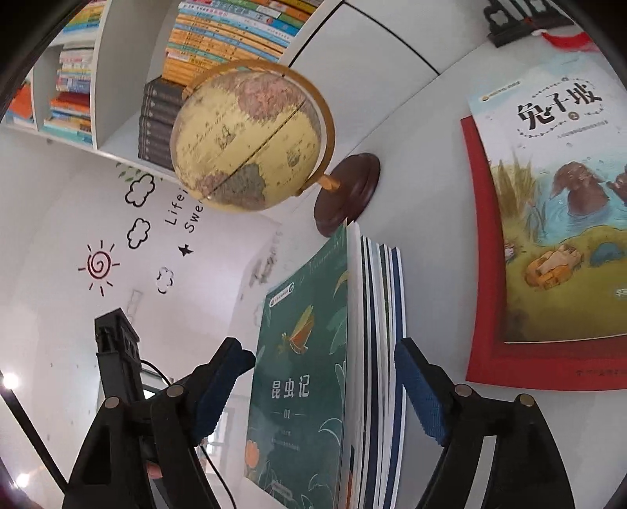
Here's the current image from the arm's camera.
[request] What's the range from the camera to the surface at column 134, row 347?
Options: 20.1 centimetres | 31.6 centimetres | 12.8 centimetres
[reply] 20.1 centimetres
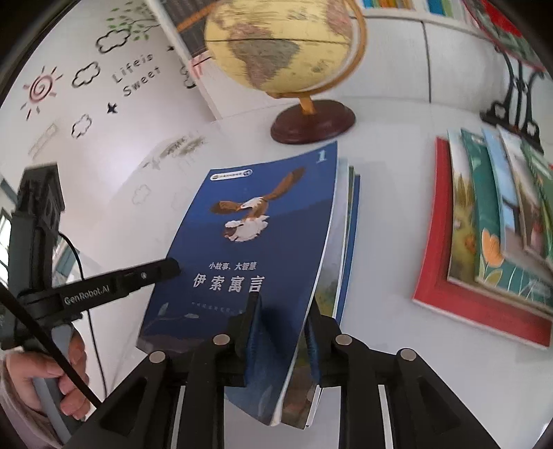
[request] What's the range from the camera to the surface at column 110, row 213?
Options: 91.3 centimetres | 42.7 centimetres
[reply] 42.7 centimetres
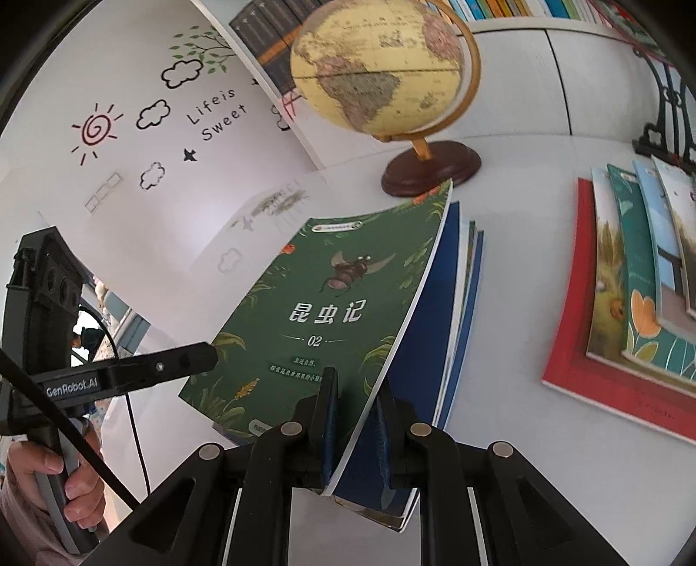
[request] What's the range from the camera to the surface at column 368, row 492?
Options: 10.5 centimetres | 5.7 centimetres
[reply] 10.5 centimetres
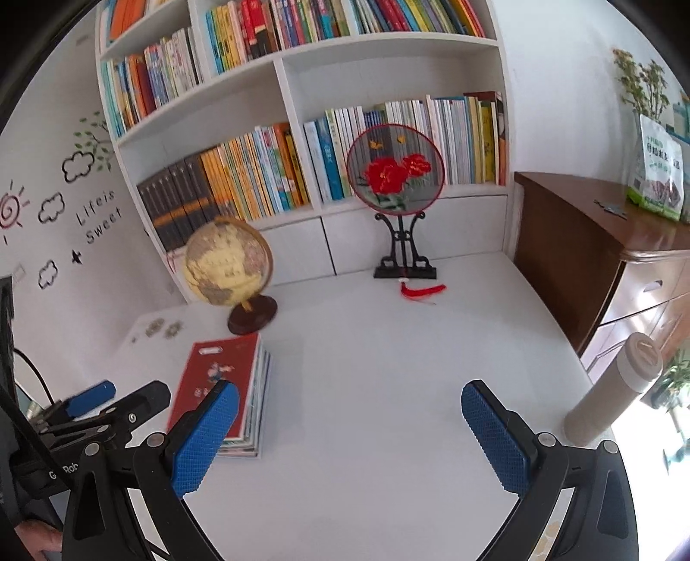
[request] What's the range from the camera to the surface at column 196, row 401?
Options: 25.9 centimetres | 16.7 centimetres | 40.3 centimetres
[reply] 40.3 centimetres
